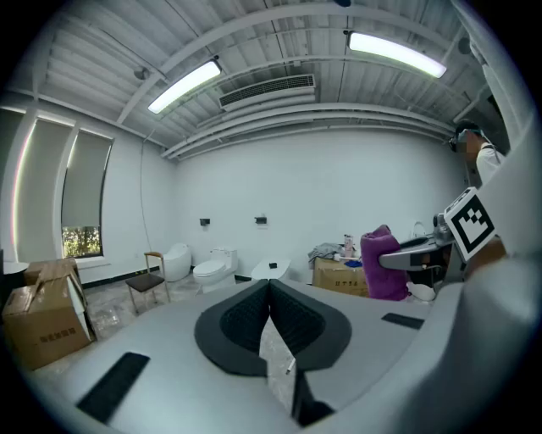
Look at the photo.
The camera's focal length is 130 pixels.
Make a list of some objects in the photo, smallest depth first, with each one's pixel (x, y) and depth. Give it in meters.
brown cardboard box: [328, 274]; 0.966 m
gray cloth: [328, 251]; 1.343 m
white toilet: [262, 271]; 1.408 m
white toilet: [218, 272]; 1.509 m
white toilet: [177, 260]; 1.895 m

